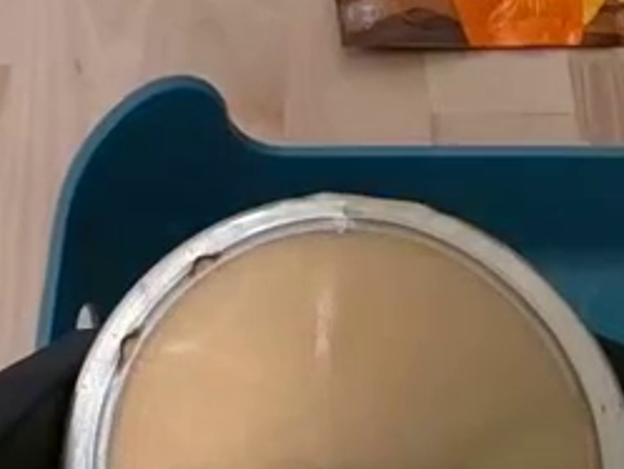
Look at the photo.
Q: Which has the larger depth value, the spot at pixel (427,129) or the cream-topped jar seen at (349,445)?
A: The spot at pixel (427,129).
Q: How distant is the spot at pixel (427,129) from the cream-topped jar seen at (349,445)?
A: 19.3 centimeters.
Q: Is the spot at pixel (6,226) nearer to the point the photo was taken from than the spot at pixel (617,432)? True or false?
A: False.
